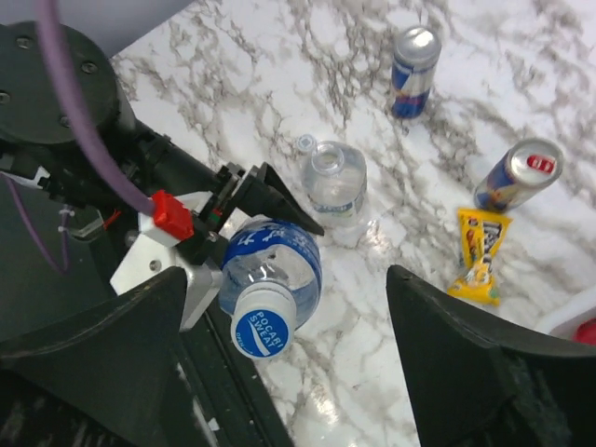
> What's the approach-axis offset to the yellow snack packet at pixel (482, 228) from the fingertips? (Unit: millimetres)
209 mm
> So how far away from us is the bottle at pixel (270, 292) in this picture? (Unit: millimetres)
181 mm
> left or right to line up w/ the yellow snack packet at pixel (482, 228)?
right
